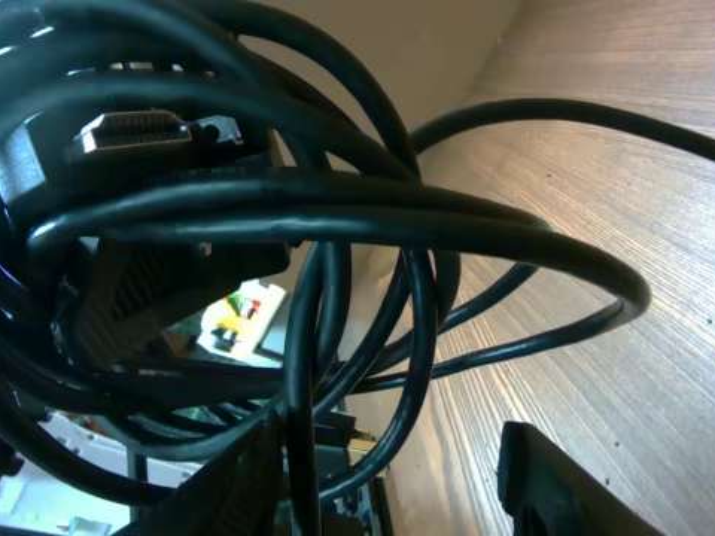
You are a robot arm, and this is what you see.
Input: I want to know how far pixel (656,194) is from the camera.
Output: 380 mm.
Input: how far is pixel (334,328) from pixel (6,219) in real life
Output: roughly 68 mm
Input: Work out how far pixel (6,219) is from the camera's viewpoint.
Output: Maybe 100 mm.
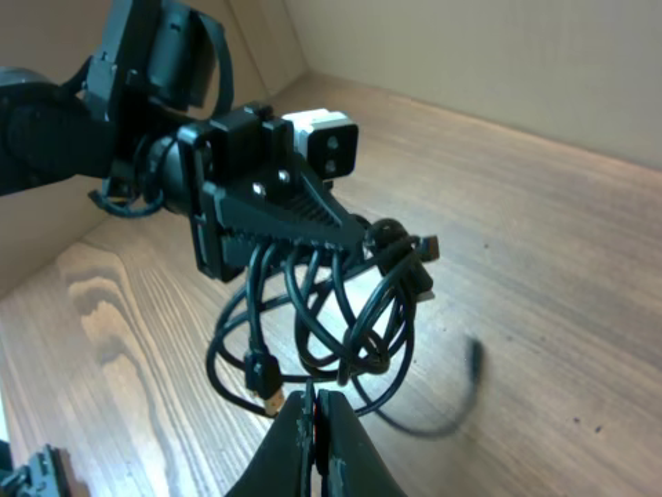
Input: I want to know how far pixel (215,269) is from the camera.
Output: 274 mm.
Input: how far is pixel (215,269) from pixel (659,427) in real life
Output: roughly 375 mm
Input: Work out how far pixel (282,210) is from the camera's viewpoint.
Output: Maybe 241 mm.
